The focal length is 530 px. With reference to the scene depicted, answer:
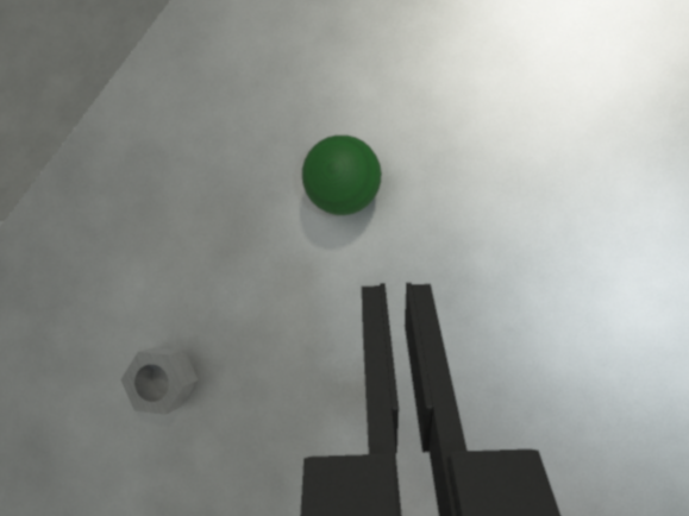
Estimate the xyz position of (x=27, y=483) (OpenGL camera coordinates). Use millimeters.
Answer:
(-190, -135, -321)

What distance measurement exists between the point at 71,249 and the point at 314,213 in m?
0.150

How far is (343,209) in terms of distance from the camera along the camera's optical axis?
10.12 inches

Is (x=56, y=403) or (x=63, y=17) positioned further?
(x=63, y=17)

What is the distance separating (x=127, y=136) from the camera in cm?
31.3

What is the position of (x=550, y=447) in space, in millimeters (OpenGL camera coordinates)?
(102, -94, -261)

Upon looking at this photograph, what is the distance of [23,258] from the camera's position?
12.81 inches

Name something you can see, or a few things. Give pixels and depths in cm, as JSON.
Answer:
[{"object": "ball", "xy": [342, 175], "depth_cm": 24.6}]

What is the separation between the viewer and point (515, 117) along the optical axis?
0.268 m

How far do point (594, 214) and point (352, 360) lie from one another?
14.2 cm

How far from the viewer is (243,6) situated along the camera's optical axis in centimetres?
30.0

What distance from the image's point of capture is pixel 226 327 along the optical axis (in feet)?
0.976

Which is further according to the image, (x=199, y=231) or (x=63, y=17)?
(x=63, y=17)

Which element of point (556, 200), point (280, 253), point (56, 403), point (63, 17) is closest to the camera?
point (556, 200)

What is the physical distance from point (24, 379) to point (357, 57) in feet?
0.892

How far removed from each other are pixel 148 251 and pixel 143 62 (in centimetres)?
11.0

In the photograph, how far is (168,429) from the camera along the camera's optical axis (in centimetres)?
30.3

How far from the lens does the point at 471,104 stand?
0.273 m
